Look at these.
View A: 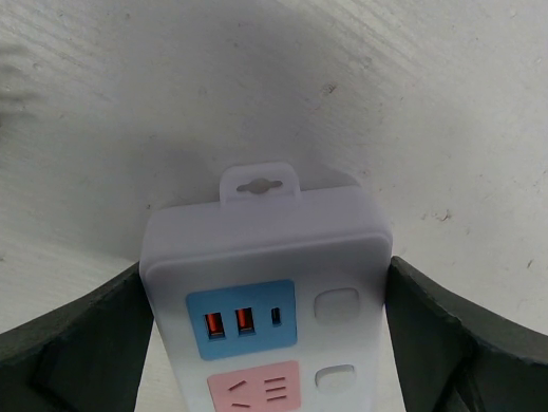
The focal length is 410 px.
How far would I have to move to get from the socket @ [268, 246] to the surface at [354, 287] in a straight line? 1.3in
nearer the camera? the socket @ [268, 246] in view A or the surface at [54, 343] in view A the surface at [54, 343] in view A
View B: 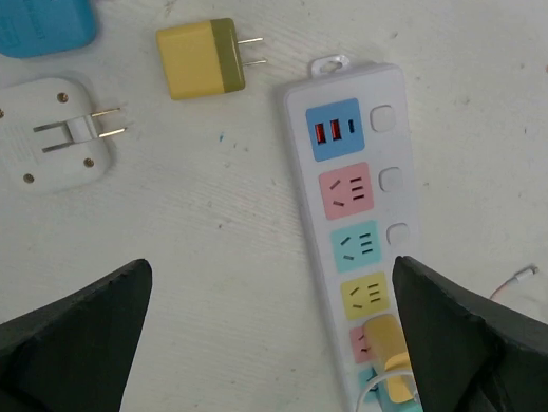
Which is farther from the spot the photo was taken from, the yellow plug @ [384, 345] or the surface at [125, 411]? the surface at [125, 411]
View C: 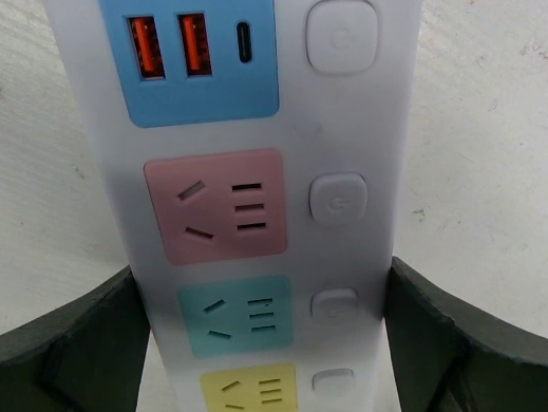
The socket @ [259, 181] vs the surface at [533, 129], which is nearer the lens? the socket @ [259, 181]
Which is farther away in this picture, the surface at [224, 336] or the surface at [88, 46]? the surface at [224, 336]
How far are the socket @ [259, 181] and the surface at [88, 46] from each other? 1.9in
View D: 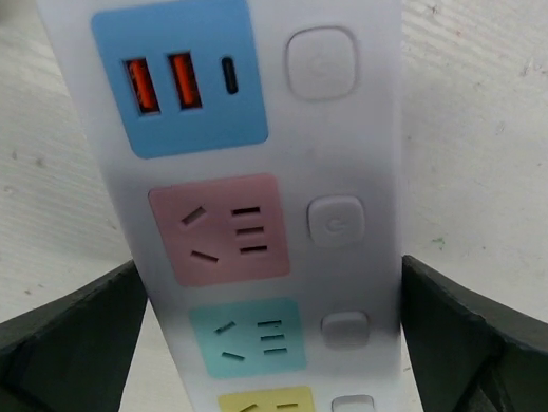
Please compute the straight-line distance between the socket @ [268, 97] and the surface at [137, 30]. 1.2in
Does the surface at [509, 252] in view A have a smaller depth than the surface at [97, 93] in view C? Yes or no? no
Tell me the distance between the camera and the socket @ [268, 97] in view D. 3.6in
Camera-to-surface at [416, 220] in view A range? 6.3in
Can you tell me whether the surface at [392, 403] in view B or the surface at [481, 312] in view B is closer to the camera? the surface at [481, 312] in view B
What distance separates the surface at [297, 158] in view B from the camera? 10.2in
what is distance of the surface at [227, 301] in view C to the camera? 4.9in
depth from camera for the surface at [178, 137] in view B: 10.7in
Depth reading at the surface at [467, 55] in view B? 11.0in
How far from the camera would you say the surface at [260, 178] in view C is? 4.0in
